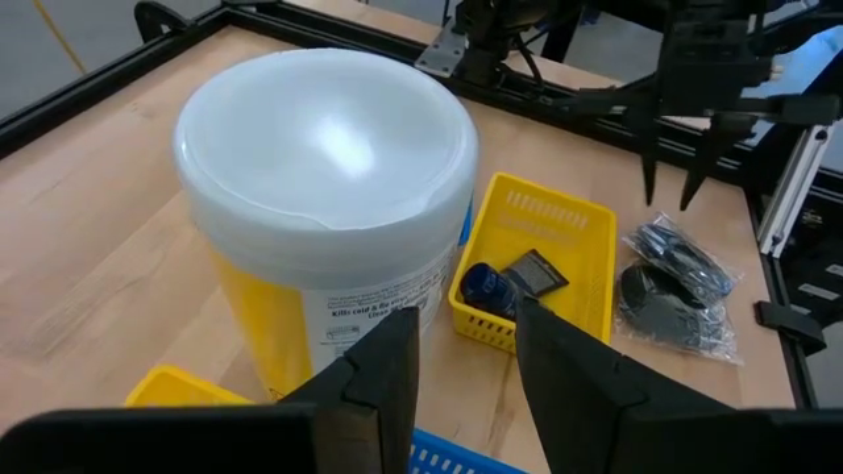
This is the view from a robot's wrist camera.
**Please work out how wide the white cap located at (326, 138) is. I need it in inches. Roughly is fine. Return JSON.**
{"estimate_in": 4}

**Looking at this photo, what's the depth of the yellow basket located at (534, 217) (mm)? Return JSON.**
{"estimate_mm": 396}

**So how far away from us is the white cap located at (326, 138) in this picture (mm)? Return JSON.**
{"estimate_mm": 143}

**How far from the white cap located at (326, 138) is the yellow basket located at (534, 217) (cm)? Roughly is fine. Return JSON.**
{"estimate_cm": 29}

